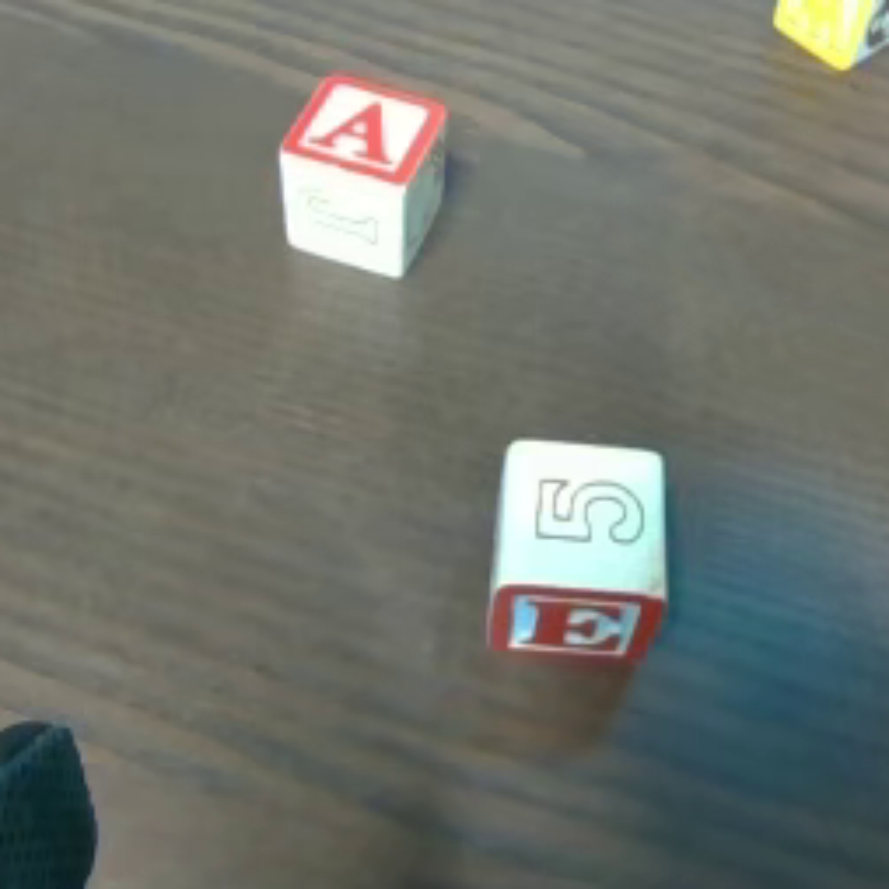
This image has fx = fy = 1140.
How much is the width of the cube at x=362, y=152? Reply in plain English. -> Just about 3.6 centimetres.
